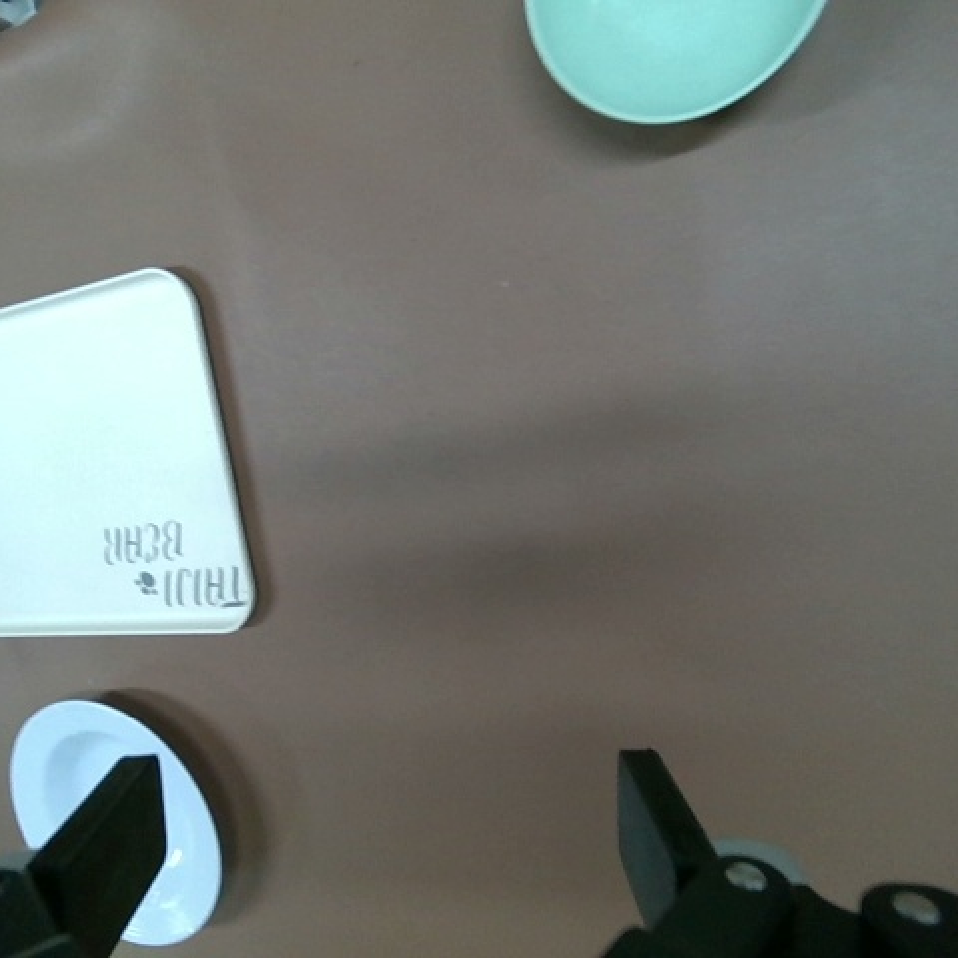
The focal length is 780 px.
What is the remaining forward travel for the fingers to reach the plate at (645, 60), in cm? Answer in a sentence. -> For the fingertips to be even with the plate at (645, 60), the arm must advance 25.1 centimeters.
For pointing straight at the plate at (645, 60), is the needed shift up or down in the camera frame? Answer in a sentence. -> To point straight at the plate at (645, 60), the robot's hand shifts in its camera picture up.
lateral delta fingertips to the plate at (645, 60)
(in cm) Answer in a sentence. -> The TCP must translate sideways to align with the plate at (645, 60), by 11.5 centimeters to the right.
